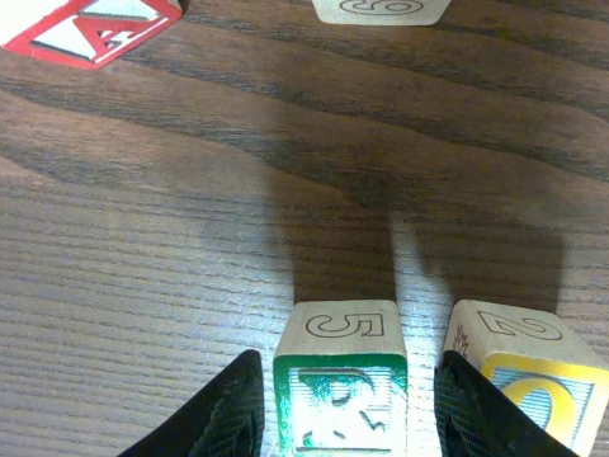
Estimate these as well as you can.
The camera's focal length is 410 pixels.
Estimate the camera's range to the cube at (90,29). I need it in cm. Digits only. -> 9.5
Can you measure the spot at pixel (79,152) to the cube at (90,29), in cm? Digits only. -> 3.7
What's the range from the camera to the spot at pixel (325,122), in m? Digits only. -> 0.109
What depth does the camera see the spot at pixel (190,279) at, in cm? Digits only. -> 12.4
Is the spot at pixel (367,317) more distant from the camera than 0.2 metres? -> No
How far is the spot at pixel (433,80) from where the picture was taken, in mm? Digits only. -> 103
